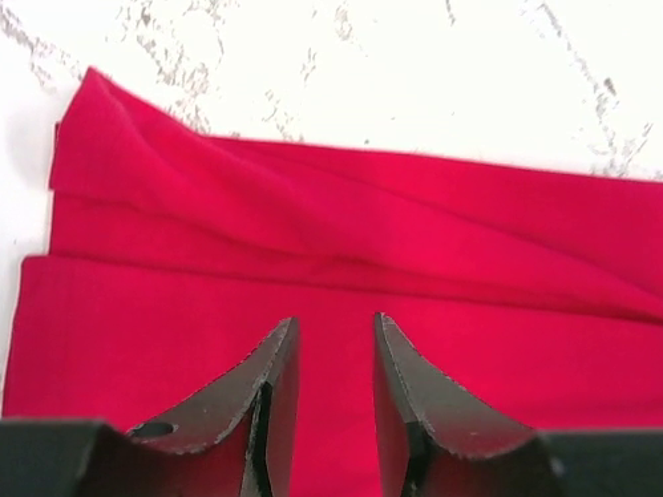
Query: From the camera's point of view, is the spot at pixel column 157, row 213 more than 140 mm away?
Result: Yes
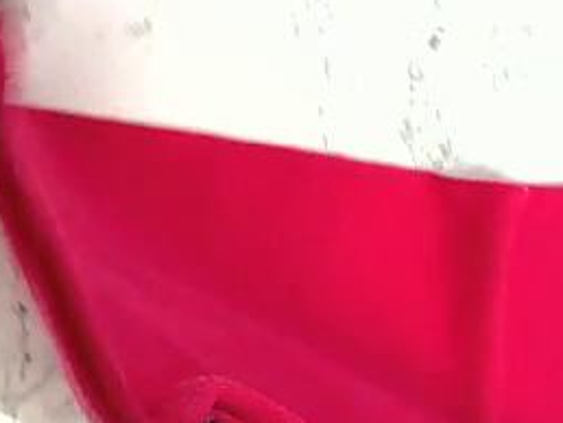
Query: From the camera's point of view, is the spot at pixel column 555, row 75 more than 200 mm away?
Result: Yes
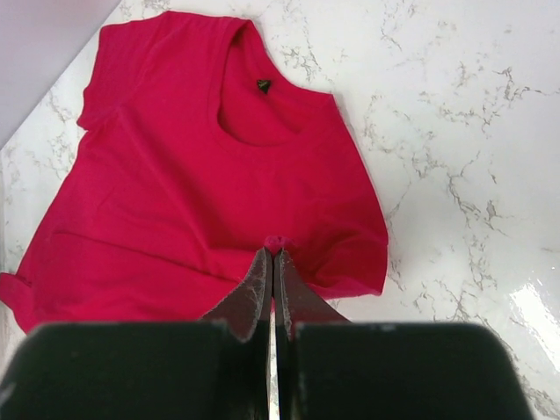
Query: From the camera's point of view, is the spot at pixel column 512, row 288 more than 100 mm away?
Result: Yes
